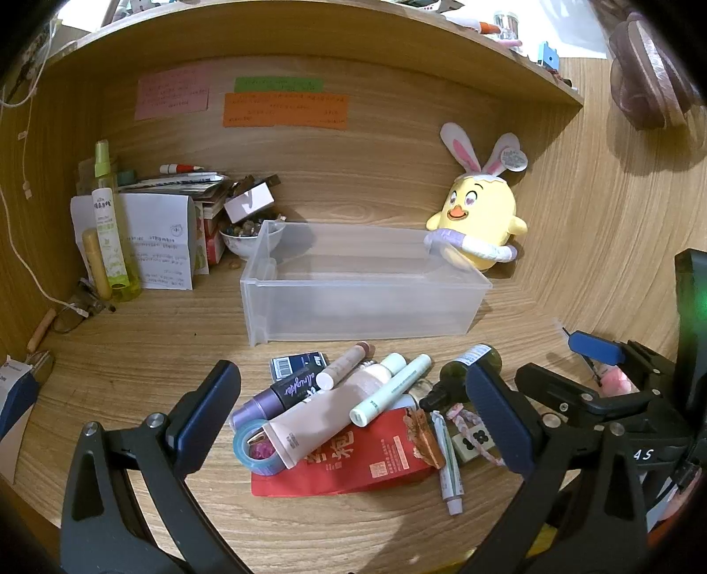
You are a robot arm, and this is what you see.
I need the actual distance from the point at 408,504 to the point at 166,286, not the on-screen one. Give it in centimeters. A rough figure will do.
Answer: 38cm.
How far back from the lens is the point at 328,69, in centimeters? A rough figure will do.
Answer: 34cm.
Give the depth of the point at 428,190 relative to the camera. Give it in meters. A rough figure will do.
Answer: 0.50m.
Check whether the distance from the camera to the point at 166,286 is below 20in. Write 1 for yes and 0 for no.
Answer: 1
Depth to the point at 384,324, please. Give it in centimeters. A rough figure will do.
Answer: 28cm.
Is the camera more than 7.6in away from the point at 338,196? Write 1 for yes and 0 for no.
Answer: 1
